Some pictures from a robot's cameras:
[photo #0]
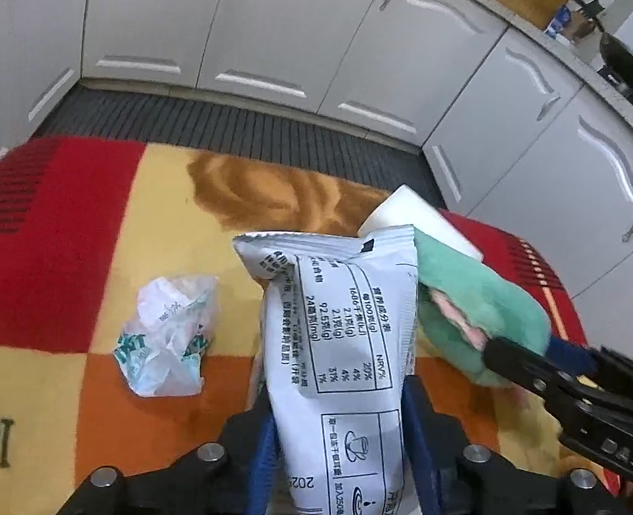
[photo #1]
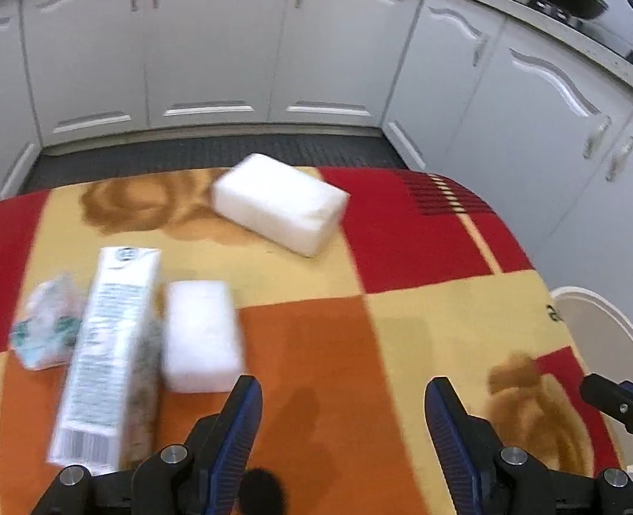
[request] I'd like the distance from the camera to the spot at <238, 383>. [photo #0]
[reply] 17.7 cm from the camera.
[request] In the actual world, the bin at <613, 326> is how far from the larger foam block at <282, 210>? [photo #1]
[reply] They're about 50.4 cm apart.
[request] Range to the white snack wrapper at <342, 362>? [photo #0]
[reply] Depth: 9.7 cm.
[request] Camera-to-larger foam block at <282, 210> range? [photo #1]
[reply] About 25.5 cm from the camera.
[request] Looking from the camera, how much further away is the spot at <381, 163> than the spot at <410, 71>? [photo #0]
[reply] Around 18.0 cm, I think.
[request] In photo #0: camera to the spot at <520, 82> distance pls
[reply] The camera is 94.4 cm from the spot at <520, 82>.
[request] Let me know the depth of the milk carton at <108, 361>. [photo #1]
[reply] About 14.1 cm.
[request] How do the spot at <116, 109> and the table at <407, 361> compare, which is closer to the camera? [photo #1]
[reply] The table at <407, 361> sits closer.
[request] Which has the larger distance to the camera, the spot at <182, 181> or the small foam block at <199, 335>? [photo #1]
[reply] The more distant is the spot at <182, 181>.
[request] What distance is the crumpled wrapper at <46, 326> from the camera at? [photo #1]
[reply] Somewhere near 17.1 cm.
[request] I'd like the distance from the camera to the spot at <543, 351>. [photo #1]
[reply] 24.4 cm.
